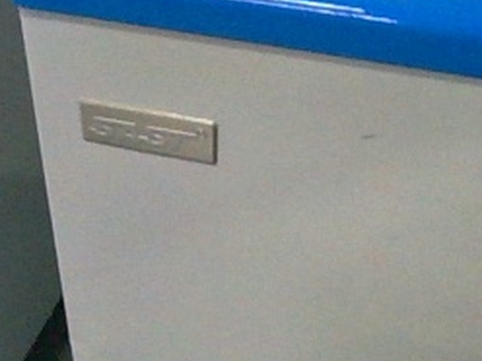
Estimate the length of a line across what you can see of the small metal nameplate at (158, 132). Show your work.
Real size: about 7.1 cm
Edge pixels: (80, 119), (216, 143)
Apparent size = sqrt((216 - 80)^2 + (143 - 119)^2) = 138 px
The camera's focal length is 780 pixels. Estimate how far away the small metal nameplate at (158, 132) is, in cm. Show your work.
Distance = focal length * real size / apparent size = 780 * 7.1 / 138 = 40.1 cm
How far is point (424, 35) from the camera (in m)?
0.304
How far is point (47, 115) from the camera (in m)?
0.398
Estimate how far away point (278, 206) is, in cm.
37.9
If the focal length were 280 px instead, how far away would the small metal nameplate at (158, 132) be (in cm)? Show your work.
Distance = focal length * real size / apparent size = 280 * 7.1 / 138 = 14.4 cm
